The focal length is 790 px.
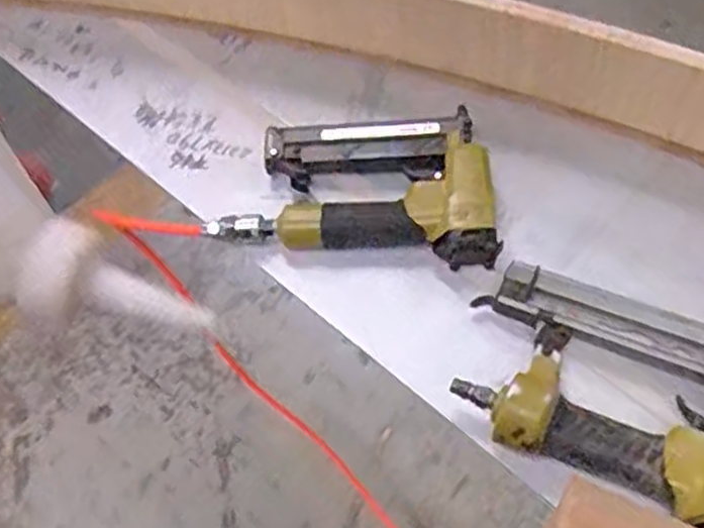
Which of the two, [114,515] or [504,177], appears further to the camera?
[114,515]

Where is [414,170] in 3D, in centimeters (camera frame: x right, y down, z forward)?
(5.3, -7.9, 66.1)

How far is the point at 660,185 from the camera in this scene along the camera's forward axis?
2.212 ft

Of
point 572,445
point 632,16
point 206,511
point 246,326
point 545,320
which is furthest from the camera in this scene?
point 632,16

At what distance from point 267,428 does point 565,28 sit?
985 millimetres

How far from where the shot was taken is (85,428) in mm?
1487

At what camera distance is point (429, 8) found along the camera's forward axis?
69.6 cm

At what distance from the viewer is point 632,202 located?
2.188 ft

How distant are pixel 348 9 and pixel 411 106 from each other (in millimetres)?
108

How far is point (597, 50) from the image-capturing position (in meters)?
0.636

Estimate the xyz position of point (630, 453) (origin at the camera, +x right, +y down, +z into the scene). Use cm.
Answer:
(18.1, 12.3, 50.2)

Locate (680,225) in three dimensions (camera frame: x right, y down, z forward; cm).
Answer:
(27.5, -3.2, 65.2)

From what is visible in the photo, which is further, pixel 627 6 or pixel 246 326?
pixel 627 6

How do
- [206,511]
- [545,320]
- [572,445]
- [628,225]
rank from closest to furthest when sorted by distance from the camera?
1. [572,445]
2. [545,320]
3. [628,225]
4. [206,511]

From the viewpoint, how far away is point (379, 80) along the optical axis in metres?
0.743

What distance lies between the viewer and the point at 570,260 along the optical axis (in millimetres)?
638

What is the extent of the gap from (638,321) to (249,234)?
1.011ft

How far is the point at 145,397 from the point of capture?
149.9 centimetres

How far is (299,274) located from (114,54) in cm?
32.4

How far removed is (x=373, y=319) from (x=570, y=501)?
352mm

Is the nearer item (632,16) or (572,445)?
(572,445)

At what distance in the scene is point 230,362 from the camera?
1.498 m

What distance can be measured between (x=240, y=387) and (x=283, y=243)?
856 millimetres
